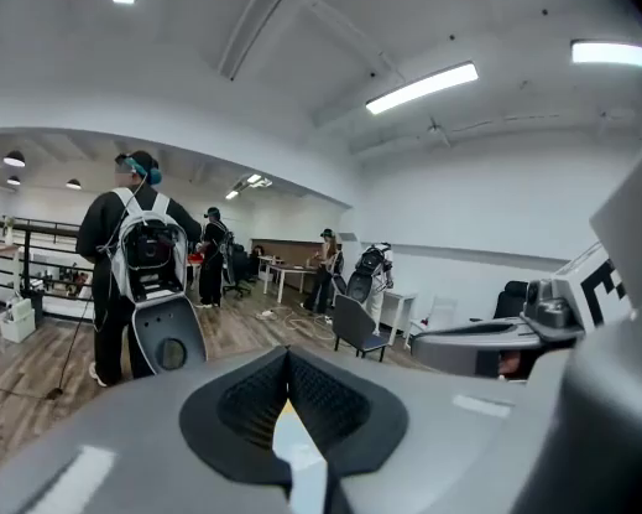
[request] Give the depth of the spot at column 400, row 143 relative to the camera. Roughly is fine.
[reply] I'd say 297 centimetres.
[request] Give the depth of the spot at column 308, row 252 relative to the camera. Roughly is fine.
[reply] I'd say 547 centimetres.
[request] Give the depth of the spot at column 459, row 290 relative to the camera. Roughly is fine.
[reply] I'd say 263 centimetres.
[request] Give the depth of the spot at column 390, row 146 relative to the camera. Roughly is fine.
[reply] I'd say 314 centimetres.
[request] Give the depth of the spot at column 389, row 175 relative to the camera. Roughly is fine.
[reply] I'd say 346 centimetres.
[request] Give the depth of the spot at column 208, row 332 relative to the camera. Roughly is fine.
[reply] I'd say 194 centimetres.
